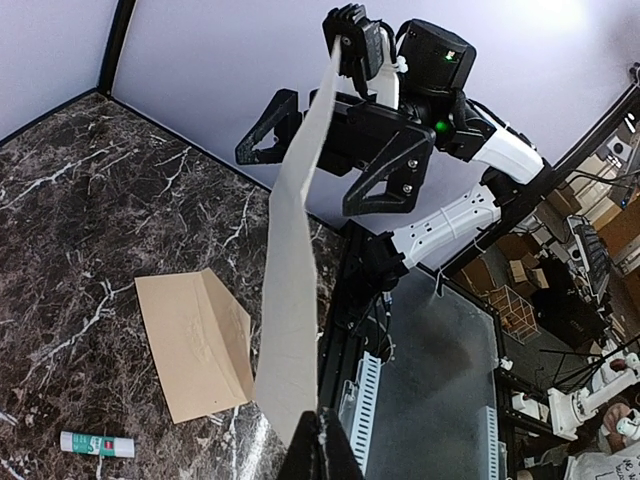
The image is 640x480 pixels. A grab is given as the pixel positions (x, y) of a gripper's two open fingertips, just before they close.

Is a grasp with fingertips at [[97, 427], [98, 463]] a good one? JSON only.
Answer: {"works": true}

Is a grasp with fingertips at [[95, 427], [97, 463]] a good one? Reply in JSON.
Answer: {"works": true}

